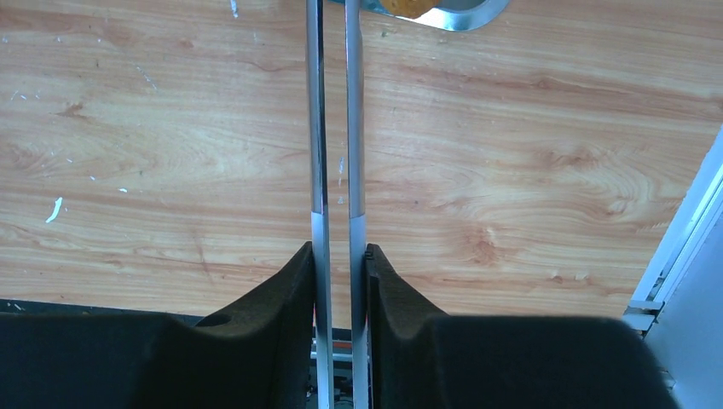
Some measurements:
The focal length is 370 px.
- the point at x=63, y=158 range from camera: 12.0 inches.
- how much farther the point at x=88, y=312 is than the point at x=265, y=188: 2.6 inches.
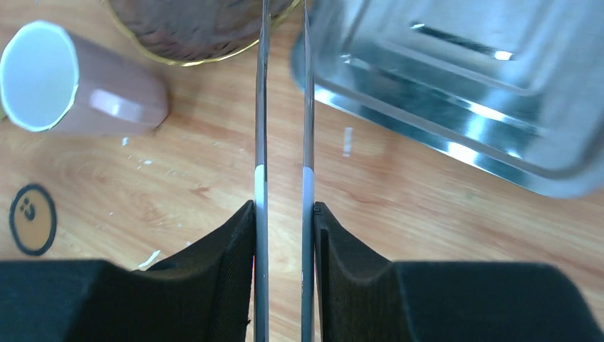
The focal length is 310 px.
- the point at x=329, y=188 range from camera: 10.9 inches.
